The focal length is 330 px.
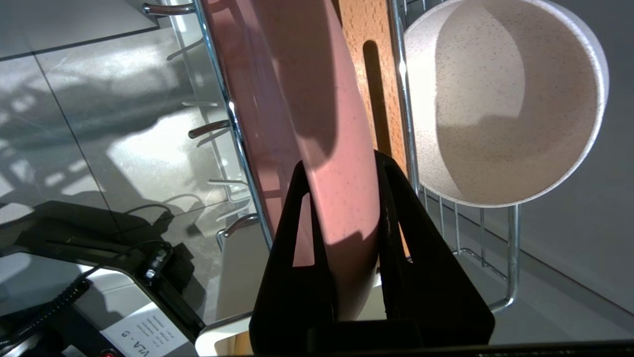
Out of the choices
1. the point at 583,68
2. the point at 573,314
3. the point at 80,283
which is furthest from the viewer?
the point at 80,283

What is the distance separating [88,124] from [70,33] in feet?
0.538

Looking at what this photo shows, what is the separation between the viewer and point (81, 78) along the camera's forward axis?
1.995 feet

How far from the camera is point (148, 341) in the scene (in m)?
0.547

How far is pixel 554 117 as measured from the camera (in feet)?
0.575

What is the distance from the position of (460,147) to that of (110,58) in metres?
0.638

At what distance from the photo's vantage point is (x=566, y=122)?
0.168m

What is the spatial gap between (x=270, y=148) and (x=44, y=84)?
666 mm

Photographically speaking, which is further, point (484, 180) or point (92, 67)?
point (92, 67)

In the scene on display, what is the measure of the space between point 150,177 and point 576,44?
0.712 m

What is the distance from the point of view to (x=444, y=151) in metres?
0.239

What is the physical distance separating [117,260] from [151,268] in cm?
5.4

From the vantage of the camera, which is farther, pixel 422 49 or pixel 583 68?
pixel 422 49

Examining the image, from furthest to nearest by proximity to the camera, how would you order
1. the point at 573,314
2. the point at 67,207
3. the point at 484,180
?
the point at 67,207 > the point at 573,314 > the point at 484,180

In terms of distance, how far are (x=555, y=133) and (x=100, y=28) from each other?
699 mm

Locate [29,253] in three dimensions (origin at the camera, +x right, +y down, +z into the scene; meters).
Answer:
(-0.436, 0.114, 0.488)

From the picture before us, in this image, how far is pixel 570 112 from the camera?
16.5 cm

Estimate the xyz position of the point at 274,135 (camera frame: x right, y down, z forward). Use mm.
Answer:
(-24, -23, 177)

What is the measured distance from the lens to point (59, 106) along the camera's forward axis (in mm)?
624

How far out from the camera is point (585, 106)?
0.155m

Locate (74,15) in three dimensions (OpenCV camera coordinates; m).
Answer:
(-0.426, -0.286, 0.571)

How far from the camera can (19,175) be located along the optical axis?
674 mm

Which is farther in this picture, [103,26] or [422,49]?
[103,26]
